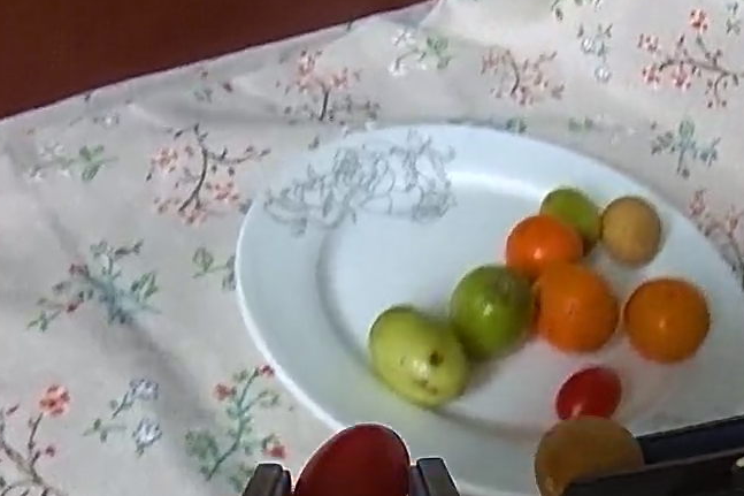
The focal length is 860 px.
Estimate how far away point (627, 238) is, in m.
0.34
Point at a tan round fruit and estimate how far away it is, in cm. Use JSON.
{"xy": [633, 226], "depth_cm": 33.6}
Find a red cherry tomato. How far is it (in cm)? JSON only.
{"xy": [352, 486], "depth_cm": 14.9}
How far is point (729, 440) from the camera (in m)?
0.18
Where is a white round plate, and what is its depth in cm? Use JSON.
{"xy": [377, 221], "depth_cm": 35.2}
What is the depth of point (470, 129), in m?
0.40
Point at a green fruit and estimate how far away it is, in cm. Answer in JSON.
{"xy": [415, 356], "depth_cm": 26.9}
